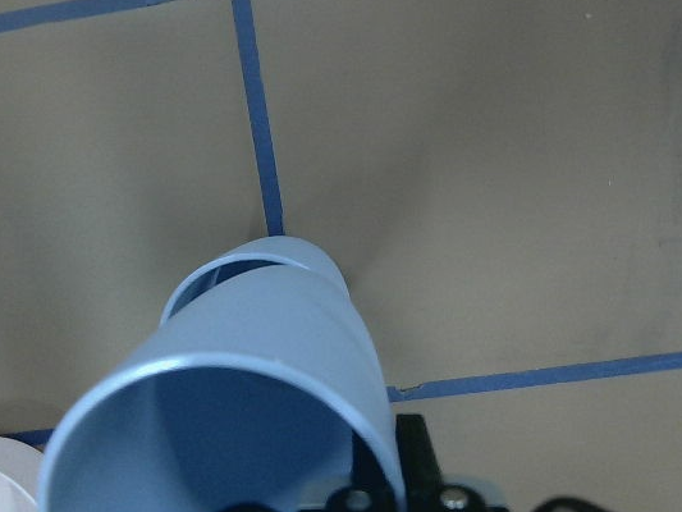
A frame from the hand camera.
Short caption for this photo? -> Blue cups above a taped surface
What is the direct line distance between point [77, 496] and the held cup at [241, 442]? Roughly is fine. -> 7 centimeters.
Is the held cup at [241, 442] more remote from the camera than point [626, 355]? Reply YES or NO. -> NO.
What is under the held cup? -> Another blue cup is under the held cup.
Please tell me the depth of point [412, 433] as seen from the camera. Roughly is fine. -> 15 centimeters.
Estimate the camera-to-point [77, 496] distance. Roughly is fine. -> 14 centimeters.
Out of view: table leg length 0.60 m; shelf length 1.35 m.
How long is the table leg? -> 0.60 m
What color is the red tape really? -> Blue
